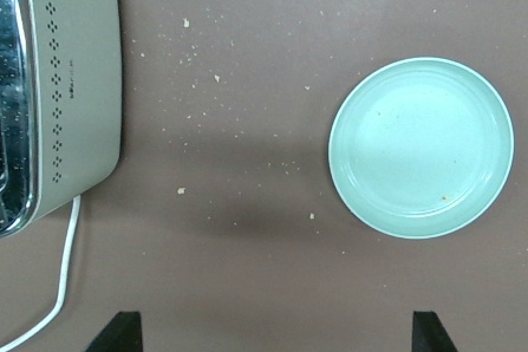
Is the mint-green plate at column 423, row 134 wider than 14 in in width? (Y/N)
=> N
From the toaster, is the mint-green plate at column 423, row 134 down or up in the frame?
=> Down
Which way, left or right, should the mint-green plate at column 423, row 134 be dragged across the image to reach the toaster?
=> Left
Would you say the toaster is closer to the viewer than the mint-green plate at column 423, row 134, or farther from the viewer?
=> Closer
